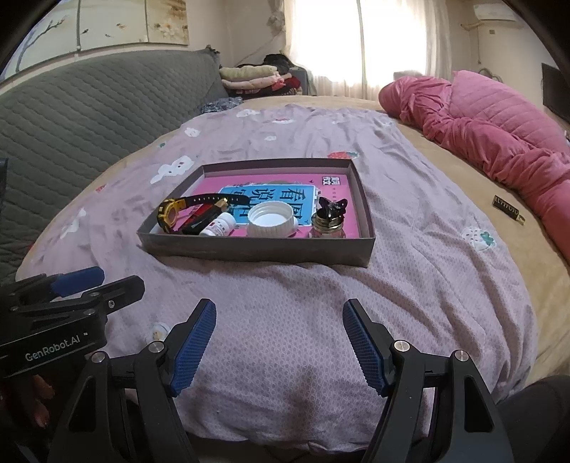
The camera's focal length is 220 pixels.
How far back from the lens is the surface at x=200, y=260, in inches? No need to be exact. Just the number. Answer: 10
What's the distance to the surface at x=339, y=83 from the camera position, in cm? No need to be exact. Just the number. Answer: 216
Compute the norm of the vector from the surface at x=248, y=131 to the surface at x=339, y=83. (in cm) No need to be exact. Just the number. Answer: 237
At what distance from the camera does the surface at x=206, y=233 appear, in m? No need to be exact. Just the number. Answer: 0.24
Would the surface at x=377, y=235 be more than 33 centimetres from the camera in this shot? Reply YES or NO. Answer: NO.
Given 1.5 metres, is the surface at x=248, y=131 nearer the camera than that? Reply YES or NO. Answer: YES.
